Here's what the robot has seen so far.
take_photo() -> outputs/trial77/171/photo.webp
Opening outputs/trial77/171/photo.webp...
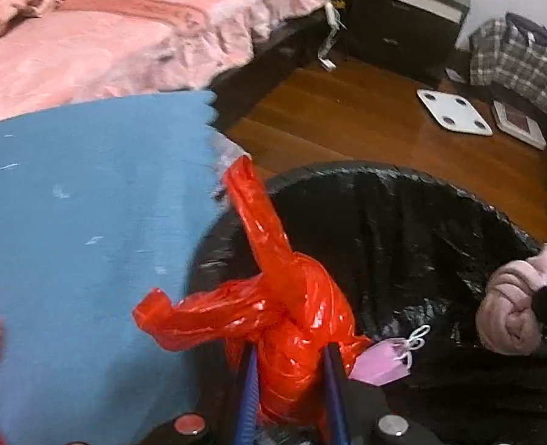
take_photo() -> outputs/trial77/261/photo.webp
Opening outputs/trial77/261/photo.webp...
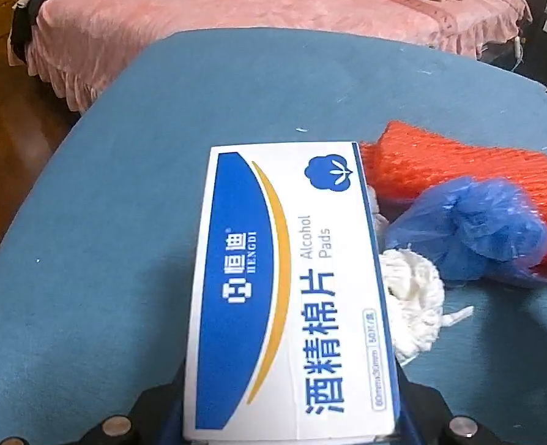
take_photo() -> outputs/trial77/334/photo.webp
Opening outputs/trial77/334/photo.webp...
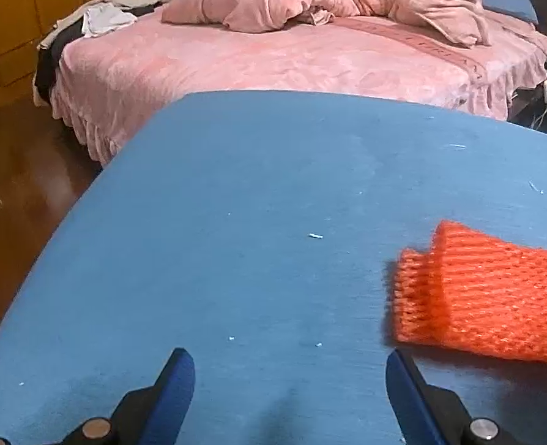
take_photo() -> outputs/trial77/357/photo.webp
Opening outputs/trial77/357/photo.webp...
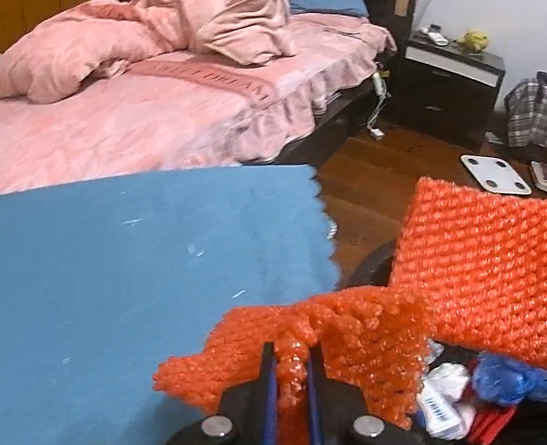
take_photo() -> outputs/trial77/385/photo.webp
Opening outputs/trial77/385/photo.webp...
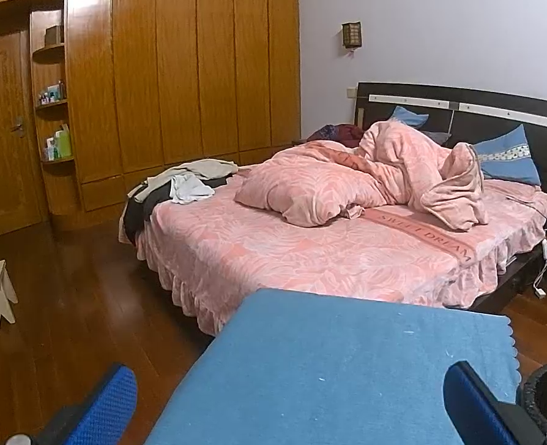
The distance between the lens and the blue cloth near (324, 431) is 483 mm.
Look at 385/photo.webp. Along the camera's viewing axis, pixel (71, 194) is 3010 mm out.
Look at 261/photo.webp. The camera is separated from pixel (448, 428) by 67 mm.
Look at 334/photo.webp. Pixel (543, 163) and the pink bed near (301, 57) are 530 mm apart.
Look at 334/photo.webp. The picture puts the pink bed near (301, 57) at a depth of 737 mm.
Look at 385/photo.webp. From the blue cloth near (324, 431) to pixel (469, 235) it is 1097 mm.
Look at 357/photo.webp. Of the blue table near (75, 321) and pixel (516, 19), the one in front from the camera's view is the blue table near (75, 321).
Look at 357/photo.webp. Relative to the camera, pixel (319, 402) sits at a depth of 81 mm.
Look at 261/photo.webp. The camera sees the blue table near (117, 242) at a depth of 237 mm.
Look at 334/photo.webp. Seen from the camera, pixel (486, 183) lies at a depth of 327 mm.
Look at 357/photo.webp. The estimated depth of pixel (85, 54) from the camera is 875 mm.
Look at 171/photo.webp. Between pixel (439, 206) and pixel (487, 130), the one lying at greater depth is pixel (487, 130).
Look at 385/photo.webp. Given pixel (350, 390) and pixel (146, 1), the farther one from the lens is pixel (146, 1).
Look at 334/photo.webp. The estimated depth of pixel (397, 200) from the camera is 306 mm.
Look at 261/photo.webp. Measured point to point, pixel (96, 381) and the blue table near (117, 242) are 95 mm apart.
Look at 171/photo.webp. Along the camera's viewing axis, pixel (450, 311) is 387 mm out.
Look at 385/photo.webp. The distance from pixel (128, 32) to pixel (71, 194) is 1480 mm.
